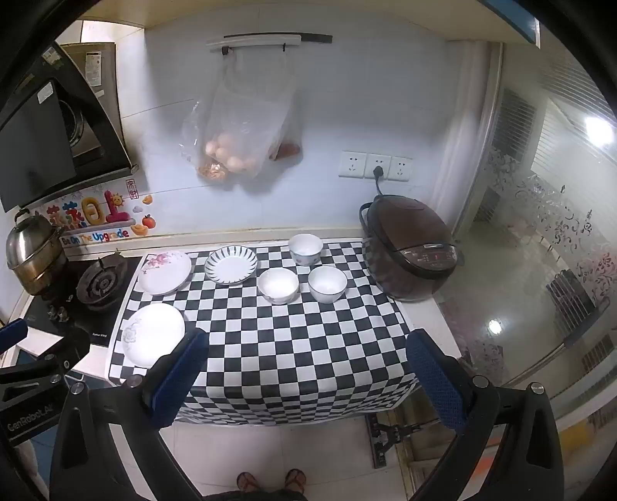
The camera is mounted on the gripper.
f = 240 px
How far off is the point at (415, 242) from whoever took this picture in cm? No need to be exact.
Around 57 cm
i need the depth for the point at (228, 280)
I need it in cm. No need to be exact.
Around 72 cm
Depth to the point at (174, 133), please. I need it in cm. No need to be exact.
Around 57 cm
